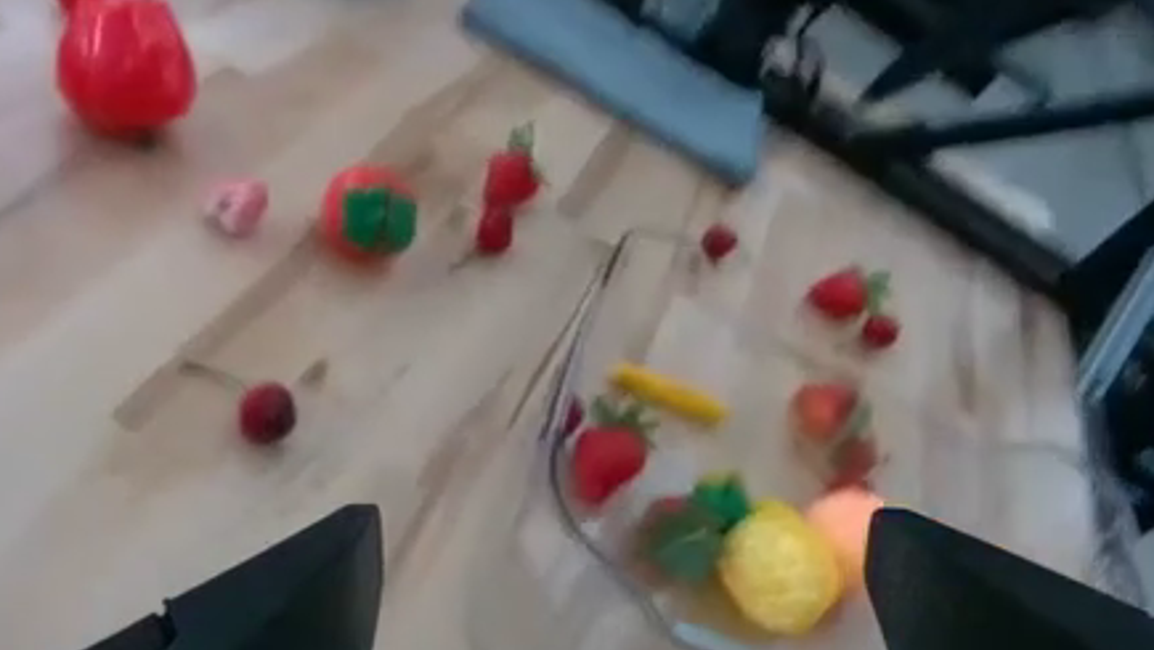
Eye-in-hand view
open gripper how much for the yellow toy lemon seen at 783,579?
5.0 cm

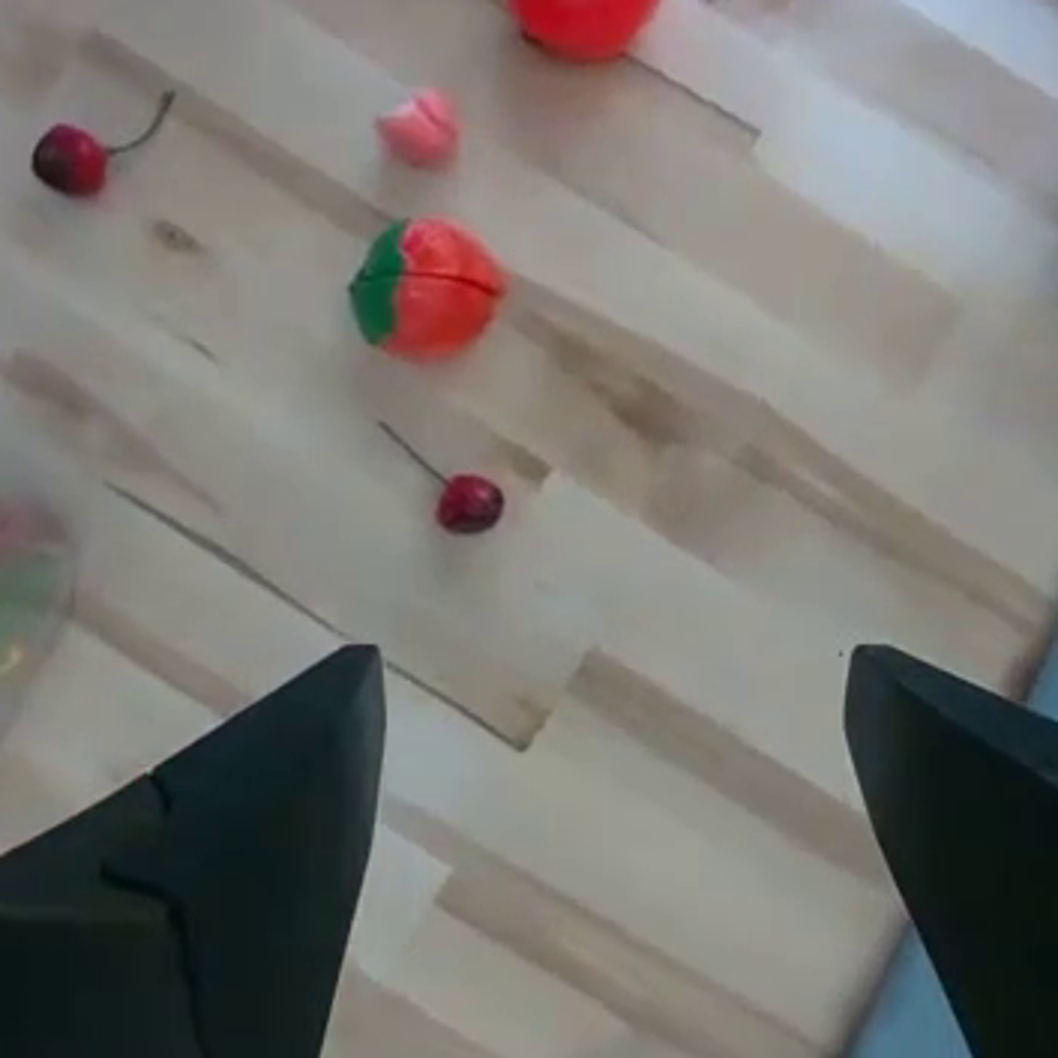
open gripper how much for the red-and-green strawberry seen at 430,283?
4.3 cm

